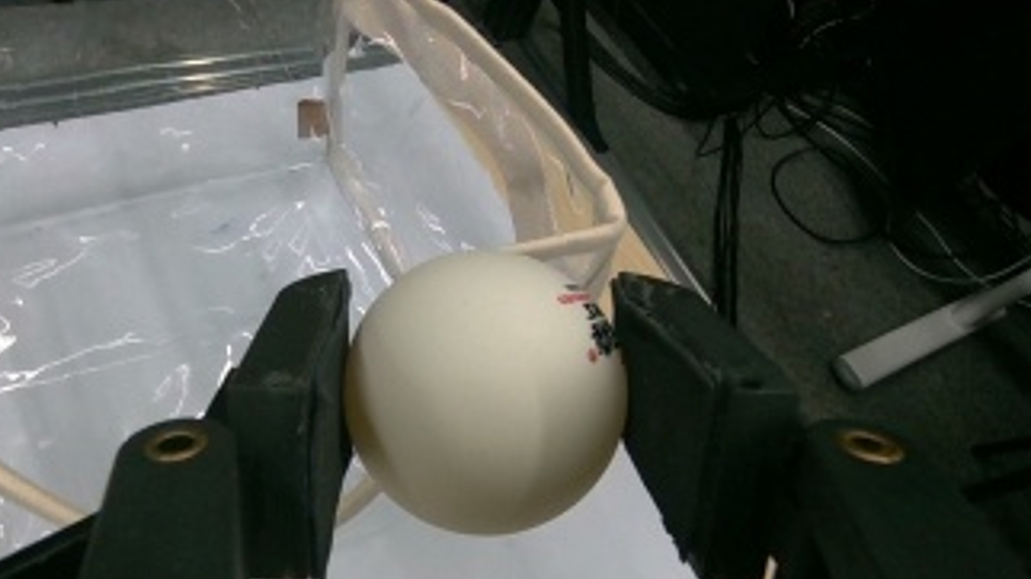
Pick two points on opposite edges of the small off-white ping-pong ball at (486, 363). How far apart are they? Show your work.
Actual size ≈ 3.8 cm
Edge pixels: (486, 254), (486, 532)
Size in pixels = 532 - 254 = 278 px
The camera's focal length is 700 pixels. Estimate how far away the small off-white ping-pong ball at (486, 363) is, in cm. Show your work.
Distance = focal length * actual size / size in pixels = 700 * 3.8 / 278 = 9.6 cm
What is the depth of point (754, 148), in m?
1.554
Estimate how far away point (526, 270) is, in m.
0.099
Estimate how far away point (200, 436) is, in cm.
7.1
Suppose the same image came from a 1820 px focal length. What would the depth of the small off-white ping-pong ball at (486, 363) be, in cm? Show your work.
Distance = focal length * actual size / size in pixels = 1820 * 3.8 / 278 = 24.9 cm
